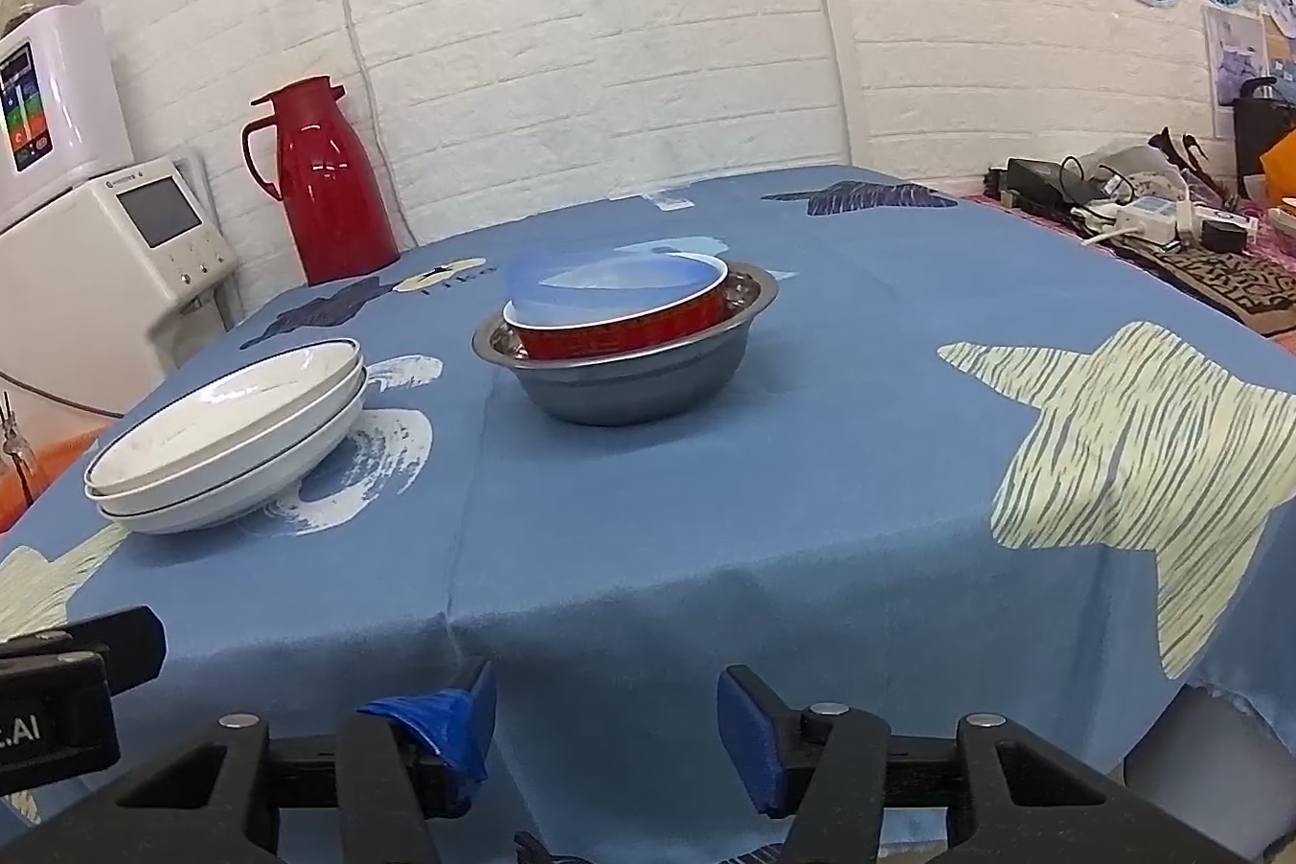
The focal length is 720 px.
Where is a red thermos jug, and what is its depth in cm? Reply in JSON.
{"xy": [329, 190], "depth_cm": 83.5}
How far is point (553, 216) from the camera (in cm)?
91.9
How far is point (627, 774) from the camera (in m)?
0.246
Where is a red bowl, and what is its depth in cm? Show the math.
Location: (670, 324)
Opposite edges: (524, 348), (724, 308)
Size in pixels = √((724 - 524)² + (348 - 308)²) = 204 px
Real size ≈ 8.8 cm
Depth = focal length · real size / size in pixels = 720 · 8.8 / 204 = 31.1 cm
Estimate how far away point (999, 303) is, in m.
0.362
